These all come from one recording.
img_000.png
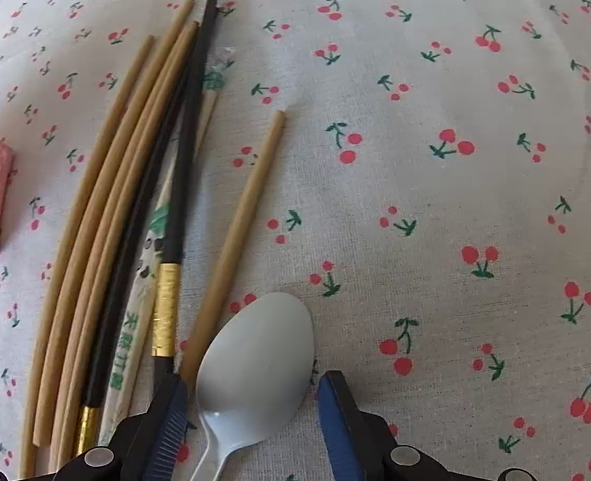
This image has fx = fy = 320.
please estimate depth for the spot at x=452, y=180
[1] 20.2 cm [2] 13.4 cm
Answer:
[2] 13.4 cm
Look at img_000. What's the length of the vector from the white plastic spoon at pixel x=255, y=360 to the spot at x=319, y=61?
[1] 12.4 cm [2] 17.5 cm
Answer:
[1] 12.4 cm
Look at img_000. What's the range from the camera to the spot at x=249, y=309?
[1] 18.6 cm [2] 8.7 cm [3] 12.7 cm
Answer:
[3] 12.7 cm
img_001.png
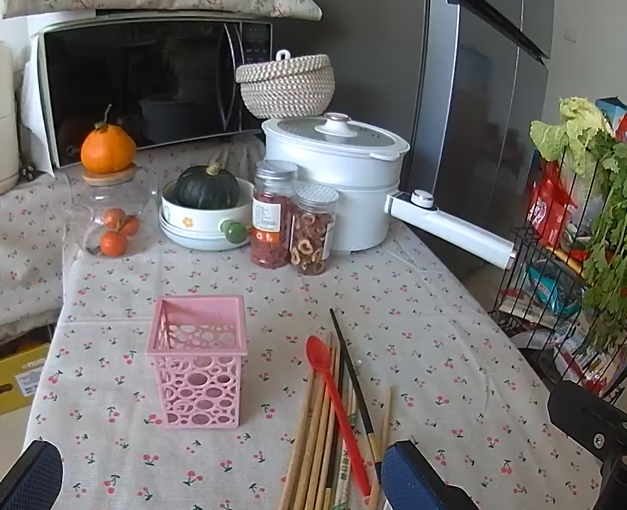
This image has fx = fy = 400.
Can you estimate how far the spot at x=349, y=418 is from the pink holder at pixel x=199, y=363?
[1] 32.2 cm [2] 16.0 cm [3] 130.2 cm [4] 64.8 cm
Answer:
[2] 16.0 cm
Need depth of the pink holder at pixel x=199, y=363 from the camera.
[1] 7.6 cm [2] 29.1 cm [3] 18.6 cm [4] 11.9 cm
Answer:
[2] 29.1 cm
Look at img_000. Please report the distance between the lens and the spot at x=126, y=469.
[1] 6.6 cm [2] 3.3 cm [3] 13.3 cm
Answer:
[1] 6.6 cm
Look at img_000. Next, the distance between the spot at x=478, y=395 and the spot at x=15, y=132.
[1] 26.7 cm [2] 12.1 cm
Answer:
[1] 26.7 cm
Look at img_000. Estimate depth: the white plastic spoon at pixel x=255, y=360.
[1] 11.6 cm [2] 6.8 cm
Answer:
[1] 11.6 cm
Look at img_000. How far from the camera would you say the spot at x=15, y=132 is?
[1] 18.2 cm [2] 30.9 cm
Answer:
[1] 18.2 cm
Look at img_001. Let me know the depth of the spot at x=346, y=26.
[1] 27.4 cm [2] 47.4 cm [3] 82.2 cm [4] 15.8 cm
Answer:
[3] 82.2 cm
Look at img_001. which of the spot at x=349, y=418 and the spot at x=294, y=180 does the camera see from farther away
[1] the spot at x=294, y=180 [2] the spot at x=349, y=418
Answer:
[1] the spot at x=294, y=180
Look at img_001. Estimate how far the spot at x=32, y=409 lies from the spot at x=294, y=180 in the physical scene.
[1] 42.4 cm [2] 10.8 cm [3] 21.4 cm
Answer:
[1] 42.4 cm
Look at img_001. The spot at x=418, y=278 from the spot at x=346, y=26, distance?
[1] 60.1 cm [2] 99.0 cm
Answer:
[1] 60.1 cm
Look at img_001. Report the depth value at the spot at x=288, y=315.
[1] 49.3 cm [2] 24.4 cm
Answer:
[1] 49.3 cm
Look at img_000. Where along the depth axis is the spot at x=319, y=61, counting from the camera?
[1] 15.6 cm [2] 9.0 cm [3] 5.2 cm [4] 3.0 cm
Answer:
[1] 15.6 cm
